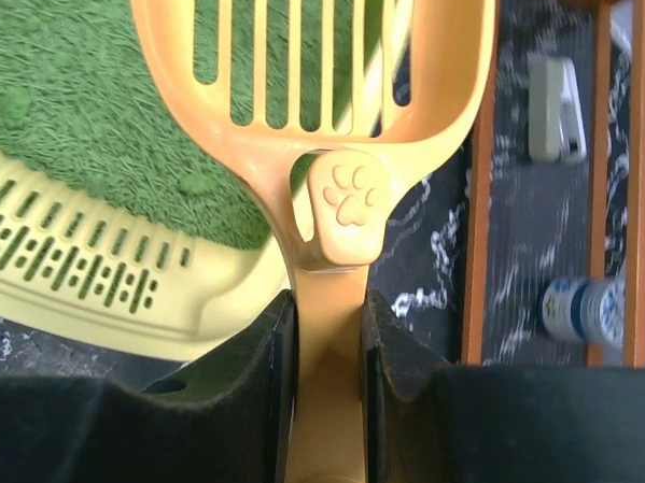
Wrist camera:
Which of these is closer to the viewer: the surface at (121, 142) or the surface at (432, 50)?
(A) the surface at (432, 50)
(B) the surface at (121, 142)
A
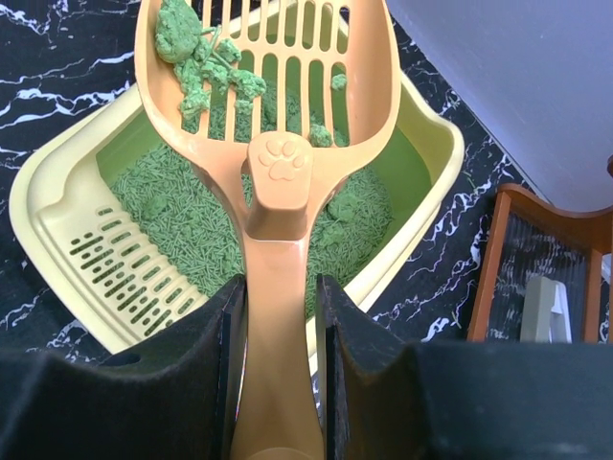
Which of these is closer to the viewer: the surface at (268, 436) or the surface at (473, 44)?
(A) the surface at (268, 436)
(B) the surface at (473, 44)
A
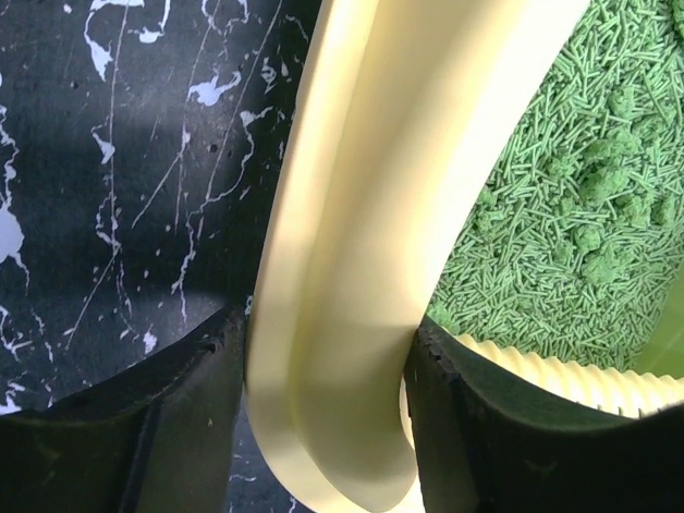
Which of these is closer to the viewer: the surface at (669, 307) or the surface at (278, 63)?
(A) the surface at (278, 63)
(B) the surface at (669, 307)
A
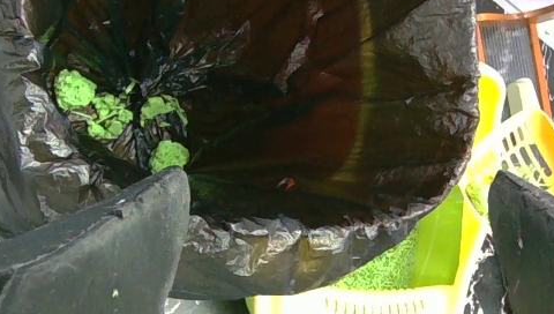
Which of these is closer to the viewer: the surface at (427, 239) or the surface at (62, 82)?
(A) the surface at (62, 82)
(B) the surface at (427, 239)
A
